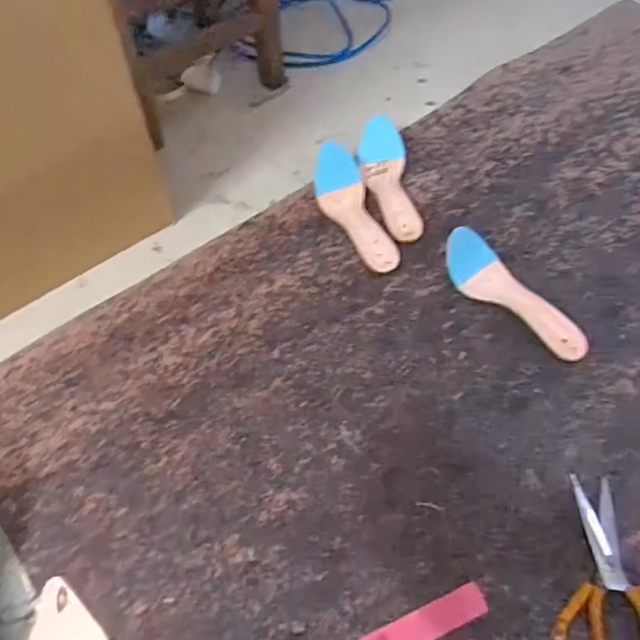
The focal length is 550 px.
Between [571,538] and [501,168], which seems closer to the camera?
[571,538]

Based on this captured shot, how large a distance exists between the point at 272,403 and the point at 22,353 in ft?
1.08

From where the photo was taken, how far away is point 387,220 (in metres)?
0.82

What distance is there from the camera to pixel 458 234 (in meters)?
0.72

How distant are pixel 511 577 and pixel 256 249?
51.8 centimetres

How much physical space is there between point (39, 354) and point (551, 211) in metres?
0.76

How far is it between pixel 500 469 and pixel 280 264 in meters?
0.39

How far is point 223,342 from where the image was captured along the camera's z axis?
71.4cm

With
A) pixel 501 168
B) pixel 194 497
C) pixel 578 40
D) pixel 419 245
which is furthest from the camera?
pixel 578 40

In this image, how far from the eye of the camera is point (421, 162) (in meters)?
0.89

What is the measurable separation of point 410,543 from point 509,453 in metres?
0.15

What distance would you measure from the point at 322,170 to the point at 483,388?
406mm

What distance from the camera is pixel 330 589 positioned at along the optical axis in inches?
21.94

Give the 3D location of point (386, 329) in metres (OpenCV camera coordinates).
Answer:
(0.087, 0.012, 0.722)

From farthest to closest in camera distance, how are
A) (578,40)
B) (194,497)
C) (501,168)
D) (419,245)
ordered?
1. (578,40)
2. (501,168)
3. (419,245)
4. (194,497)

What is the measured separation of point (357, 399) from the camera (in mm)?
669

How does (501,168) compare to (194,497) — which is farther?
(501,168)

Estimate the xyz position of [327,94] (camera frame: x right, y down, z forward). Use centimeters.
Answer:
(1.4, -42.2, 101.2)

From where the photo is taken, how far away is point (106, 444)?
64.0 cm

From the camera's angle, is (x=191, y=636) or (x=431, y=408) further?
(x=431, y=408)

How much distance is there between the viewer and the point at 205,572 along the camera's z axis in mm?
569

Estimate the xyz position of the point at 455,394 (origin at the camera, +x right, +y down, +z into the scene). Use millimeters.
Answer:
(162, 89, 667)

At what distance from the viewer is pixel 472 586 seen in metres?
0.56
